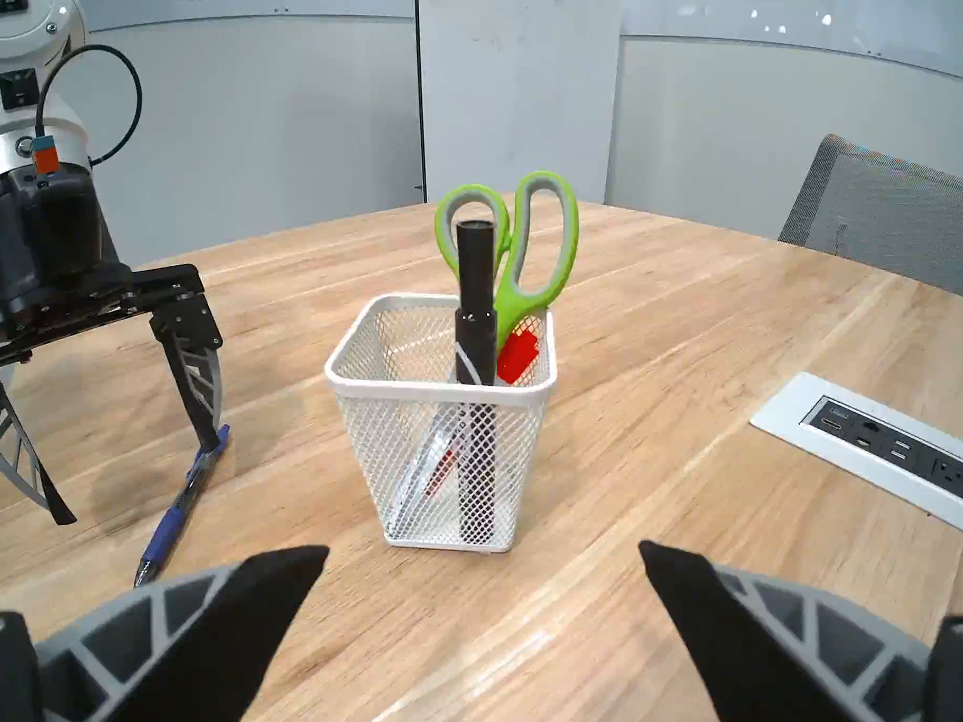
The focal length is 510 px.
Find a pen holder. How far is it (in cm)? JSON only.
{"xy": [443, 449], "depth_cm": 22.2}
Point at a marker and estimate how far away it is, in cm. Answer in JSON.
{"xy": [171, 526], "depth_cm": 27.1}
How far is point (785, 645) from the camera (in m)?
0.066
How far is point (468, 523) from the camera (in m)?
0.256
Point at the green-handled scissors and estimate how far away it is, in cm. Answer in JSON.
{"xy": [514, 304], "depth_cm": 25.8}
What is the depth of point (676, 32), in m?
2.265
